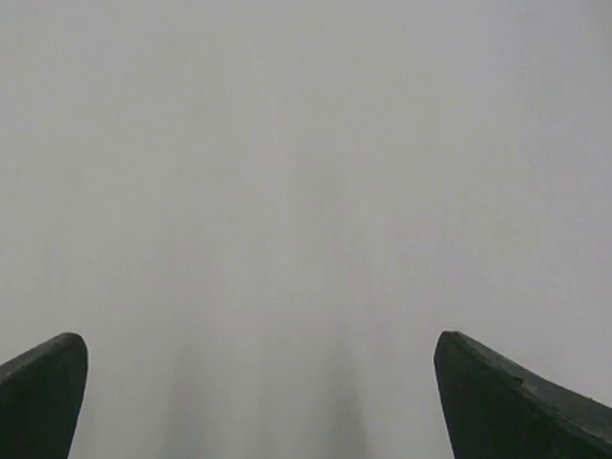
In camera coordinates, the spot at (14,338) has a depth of 22.5 cm.
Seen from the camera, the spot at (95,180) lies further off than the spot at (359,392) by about 5.0 cm.
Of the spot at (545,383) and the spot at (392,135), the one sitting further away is the spot at (392,135).
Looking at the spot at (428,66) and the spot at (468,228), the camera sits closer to the spot at (468,228).
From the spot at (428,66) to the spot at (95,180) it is 19.0 cm.
